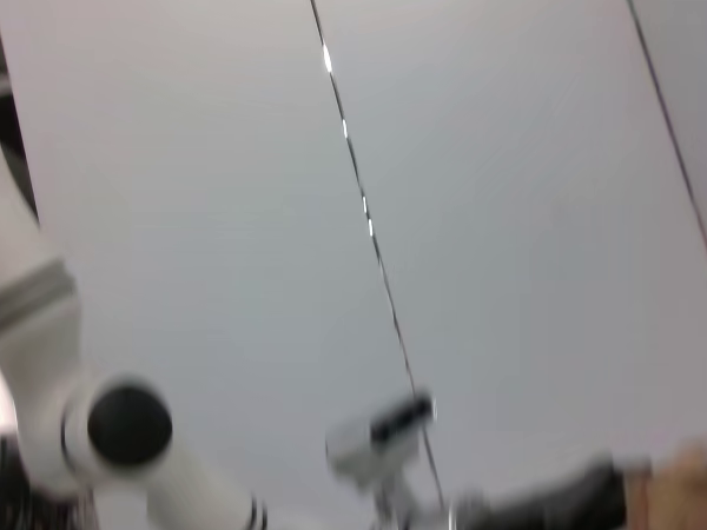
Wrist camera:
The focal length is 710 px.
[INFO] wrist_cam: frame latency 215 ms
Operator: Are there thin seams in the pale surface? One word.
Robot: Yes
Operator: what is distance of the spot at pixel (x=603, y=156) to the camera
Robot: 0.903 m
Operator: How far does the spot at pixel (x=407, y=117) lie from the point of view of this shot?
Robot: 0.911 m
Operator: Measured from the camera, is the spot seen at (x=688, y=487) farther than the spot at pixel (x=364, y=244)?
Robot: no
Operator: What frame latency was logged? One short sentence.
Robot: The logged frame latency was 215 ms.
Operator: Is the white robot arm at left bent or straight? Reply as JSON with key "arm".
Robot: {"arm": "bent"}
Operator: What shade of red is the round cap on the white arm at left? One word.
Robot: Black
